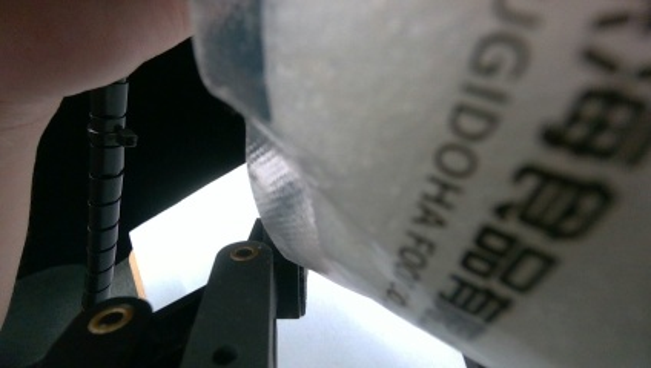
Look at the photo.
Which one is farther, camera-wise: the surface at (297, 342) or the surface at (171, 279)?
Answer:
the surface at (171, 279)
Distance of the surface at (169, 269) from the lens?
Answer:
12.8 inches
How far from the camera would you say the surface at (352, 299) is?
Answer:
9.9 inches
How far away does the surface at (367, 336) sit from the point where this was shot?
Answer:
9.0 inches
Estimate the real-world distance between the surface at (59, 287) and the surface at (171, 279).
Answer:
3.8 inches
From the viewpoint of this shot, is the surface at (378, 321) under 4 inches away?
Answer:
no
